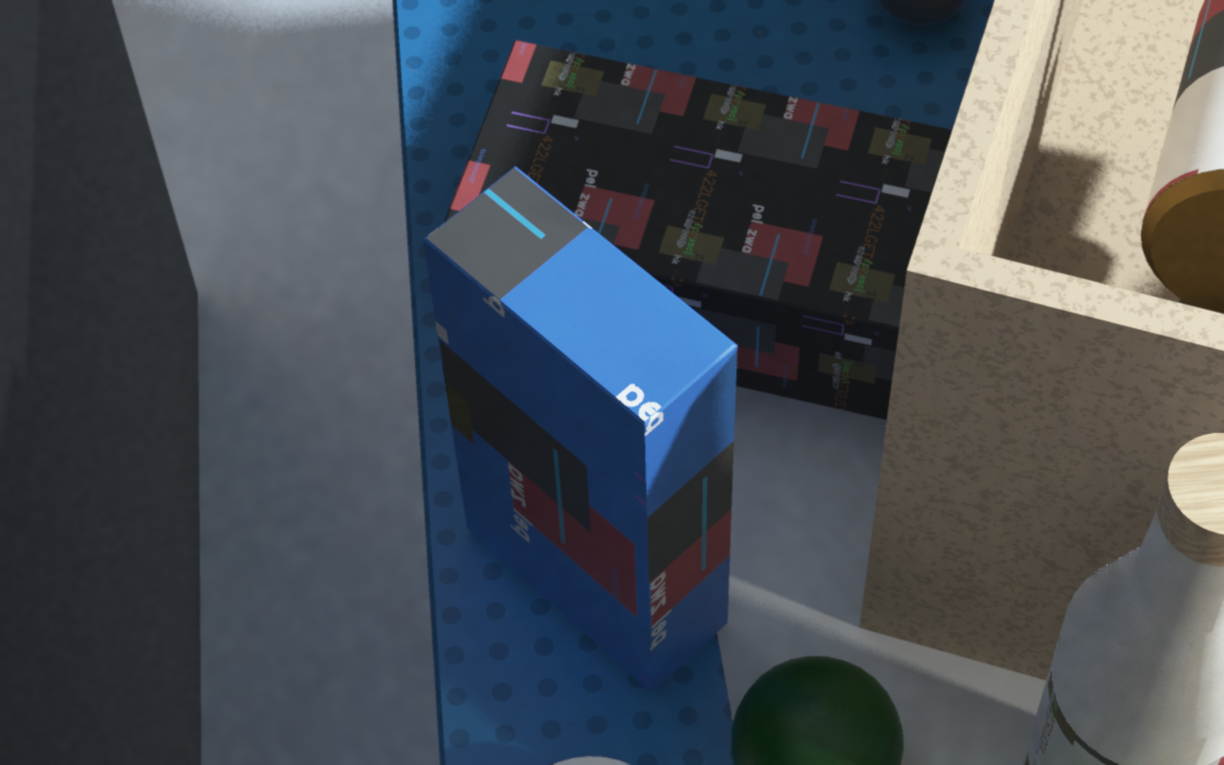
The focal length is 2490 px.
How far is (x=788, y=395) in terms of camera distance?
0.922m

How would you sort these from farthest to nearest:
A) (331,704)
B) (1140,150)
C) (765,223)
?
(331,704), (1140,150), (765,223)

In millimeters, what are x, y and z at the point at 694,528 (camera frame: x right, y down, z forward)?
(26, 46, 791)

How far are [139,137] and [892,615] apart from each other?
837 mm

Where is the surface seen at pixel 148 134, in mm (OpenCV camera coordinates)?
(-298, -159, 1601)

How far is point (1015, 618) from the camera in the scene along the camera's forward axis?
2.727 ft

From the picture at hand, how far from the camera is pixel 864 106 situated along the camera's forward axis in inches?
39.28

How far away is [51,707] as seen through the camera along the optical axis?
3.719ft

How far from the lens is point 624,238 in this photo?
34.98 inches

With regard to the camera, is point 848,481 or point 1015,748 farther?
point 848,481

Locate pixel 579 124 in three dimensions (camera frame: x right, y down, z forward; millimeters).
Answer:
(-12, -95, 916)

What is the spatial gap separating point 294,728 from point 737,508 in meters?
0.752

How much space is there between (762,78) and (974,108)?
297 millimetres

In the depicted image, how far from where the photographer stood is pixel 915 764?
84.5cm

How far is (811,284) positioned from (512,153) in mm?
122

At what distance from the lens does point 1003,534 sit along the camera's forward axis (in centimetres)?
78.8

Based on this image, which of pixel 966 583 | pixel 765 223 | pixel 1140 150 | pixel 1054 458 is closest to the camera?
pixel 1054 458

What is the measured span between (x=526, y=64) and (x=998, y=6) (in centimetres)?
24.4

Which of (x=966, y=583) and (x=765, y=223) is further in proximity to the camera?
(x=765, y=223)

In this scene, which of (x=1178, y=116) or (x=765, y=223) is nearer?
(x=1178, y=116)

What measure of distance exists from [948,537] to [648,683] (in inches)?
4.81

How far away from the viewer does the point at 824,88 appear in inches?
39.49

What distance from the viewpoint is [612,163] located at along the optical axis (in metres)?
0.906
